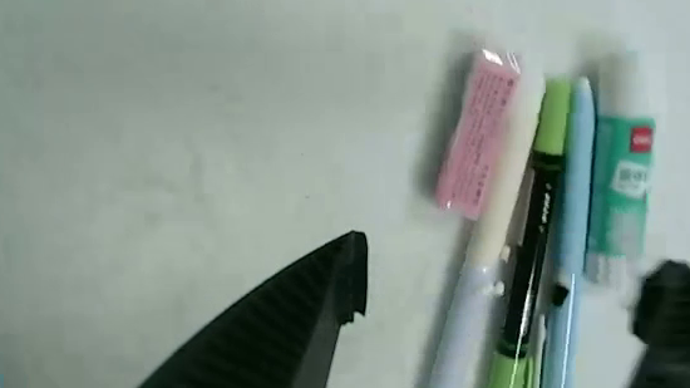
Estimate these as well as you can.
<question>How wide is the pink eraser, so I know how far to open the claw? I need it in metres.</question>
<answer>0.018 metres</answer>
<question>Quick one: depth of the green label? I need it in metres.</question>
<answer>0.214 metres</answer>
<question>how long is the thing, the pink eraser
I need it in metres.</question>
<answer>0.061 metres</answer>
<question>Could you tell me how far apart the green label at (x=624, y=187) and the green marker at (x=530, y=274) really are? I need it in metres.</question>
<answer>0.049 metres</answer>
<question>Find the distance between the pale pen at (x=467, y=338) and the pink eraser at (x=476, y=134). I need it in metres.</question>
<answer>0.082 metres</answer>
